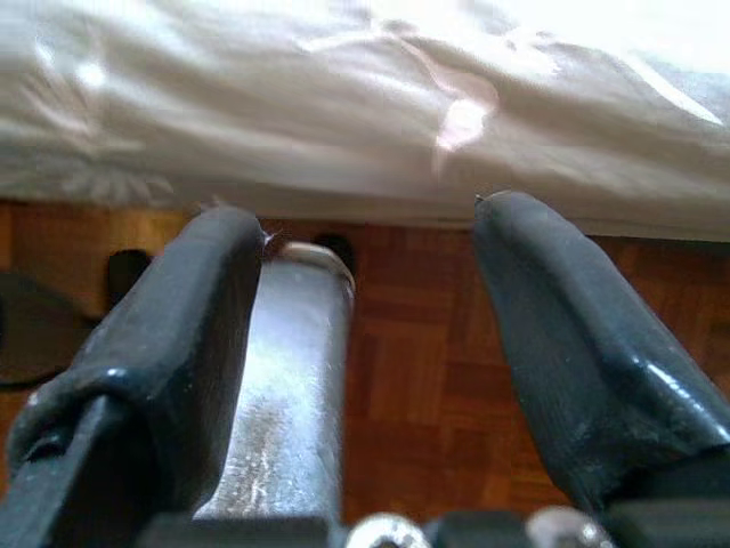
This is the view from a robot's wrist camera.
**Figure out the depth difference between the spot at (405, 422) and the closer spot at (570, 118)**
Depth-wise, the spot at (405, 422) exceeds the spot at (570, 118) by 54.0cm.

**i need the depth for the spot at (358, 24)**
The spot at (358, 24) lies at roughly 19.4cm from the camera.

**What's the distance to the spot at (412, 371) from the camera position?**
The z-distance from the camera to the spot at (412, 371) is 72.4cm.

**I'd like the distance from the camera to the spot at (283, 170).**
From the lens, the spot at (283, 170) is about 24.7cm away.

**Along the viewing direction, how far away is the spot at (625, 293)?**
The estimated depth of the spot at (625, 293) from the camera is 6.2cm.

**How far does the camera sit from the spot at (151, 42)?**
The estimated depth of the spot at (151, 42) from the camera is 20.8cm.

**how far between the spot at (358, 24) and the spot at (625, 293)**
The distance of the spot at (358, 24) from the spot at (625, 293) is about 17.5cm.

